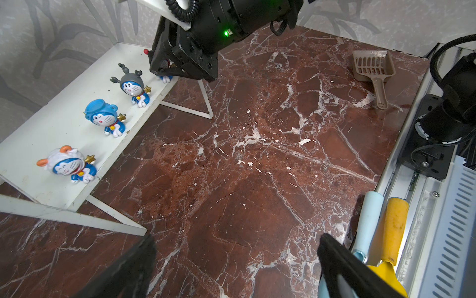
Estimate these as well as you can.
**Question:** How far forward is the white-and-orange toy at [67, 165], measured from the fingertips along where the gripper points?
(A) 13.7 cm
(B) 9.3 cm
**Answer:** (B) 9.3 cm

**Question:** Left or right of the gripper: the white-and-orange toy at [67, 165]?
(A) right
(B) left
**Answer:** (B) left

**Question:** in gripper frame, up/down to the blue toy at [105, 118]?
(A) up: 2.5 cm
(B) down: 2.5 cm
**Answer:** (A) up: 2.5 cm

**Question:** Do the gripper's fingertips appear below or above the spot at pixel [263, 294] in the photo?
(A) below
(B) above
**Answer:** (B) above

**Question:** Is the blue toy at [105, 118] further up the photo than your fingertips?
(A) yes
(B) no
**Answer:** (A) yes

